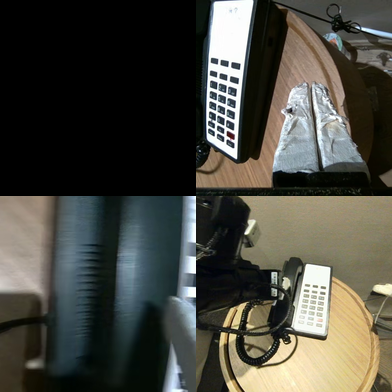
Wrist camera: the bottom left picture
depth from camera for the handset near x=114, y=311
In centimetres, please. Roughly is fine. It's roughly 17cm from the lens.
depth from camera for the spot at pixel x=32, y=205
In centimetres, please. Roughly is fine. It's roughly 22cm from the lens.
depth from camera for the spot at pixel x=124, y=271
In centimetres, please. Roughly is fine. It's roughly 17cm from the lens.
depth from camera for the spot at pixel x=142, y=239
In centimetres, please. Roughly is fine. It's roughly 17cm from the lens.
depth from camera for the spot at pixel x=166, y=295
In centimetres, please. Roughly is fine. It's roughly 18cm from the lens.
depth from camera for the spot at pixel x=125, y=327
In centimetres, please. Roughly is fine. It's roughly 17cm from the lens.
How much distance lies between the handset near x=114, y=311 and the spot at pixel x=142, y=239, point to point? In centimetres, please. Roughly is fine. Close to 4cm.
